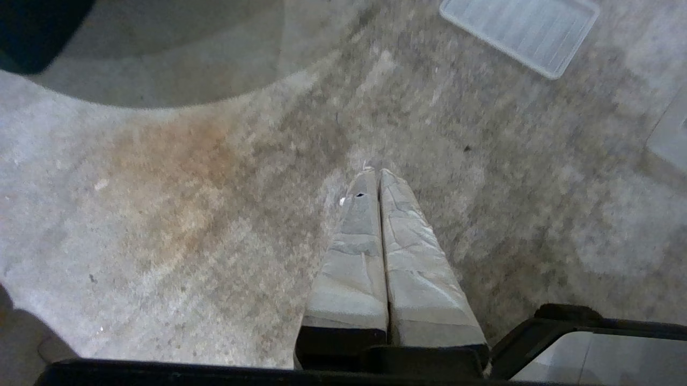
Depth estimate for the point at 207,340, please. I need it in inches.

23.7 in

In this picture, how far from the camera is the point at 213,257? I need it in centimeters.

62.5 cm

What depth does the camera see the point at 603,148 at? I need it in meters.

0.645 m

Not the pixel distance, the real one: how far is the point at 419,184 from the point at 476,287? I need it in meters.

0.207 m

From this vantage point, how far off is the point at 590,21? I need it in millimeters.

685 mm

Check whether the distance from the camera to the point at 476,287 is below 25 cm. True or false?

false

